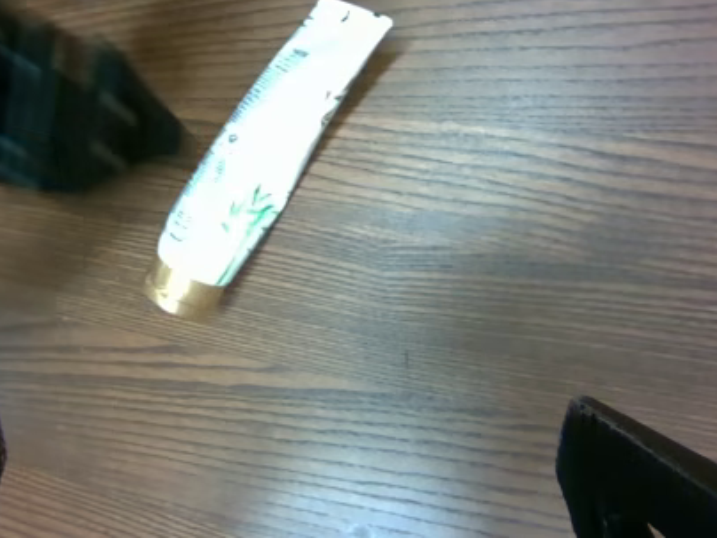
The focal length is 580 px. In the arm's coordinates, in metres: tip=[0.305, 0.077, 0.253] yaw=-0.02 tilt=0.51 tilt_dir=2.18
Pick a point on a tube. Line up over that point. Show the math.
Tube: at (244, 180)
Spot straight below the gripper: (414, 264)
Error right in the picture ≈ -0.094 m
Error up in the picture ≈ 0.049 m
Picture right, in the arm's axes = (cos(yaw), sin(yaw)) = (cos(-0.02), sin(-0.02)) = (1.000, -0.020)
Picture up, in the arm's axes = (-sin(yaw), cos(yaw)) = (0.020, 1.000)
Move = error right * picture right + error up * picture up = -0.094 * (1.000, -0.020) + 0.049 * (0.020, 1.000) = (-0.093, 0.051) m
Target = tip + move = (0.305, 0.077) + (-0.093, 0.051) = (0.212, 0.128) m
Distance to move = sqrt((-0.093)^2 + 0.051^2) = 0.106 m
Lined up before moving (within 0.02 m)? 0.106 >= 0.02, so no
